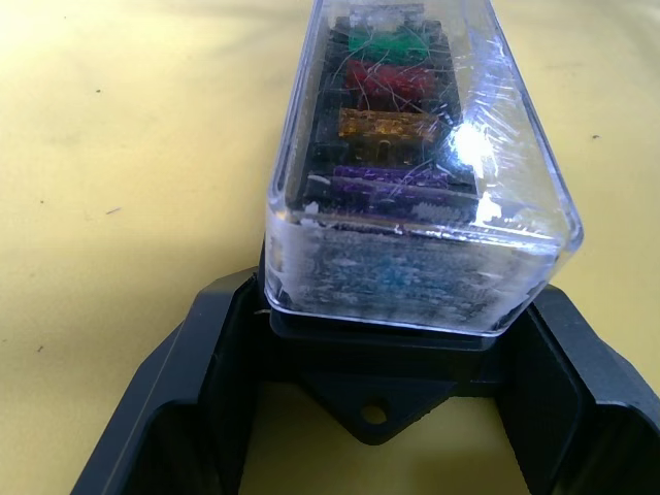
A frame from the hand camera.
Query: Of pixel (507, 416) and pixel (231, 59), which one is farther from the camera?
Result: pixel (231, 59)
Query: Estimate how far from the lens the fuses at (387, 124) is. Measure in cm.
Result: around 7.3 cm
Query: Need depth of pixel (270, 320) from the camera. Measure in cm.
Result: around 7.2 cm
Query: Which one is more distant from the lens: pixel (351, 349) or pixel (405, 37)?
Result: pixel (405, 37)
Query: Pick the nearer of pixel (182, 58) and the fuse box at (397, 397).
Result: the fuse box at (397, 397)
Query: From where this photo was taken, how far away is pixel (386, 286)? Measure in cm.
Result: around 6.5 cm
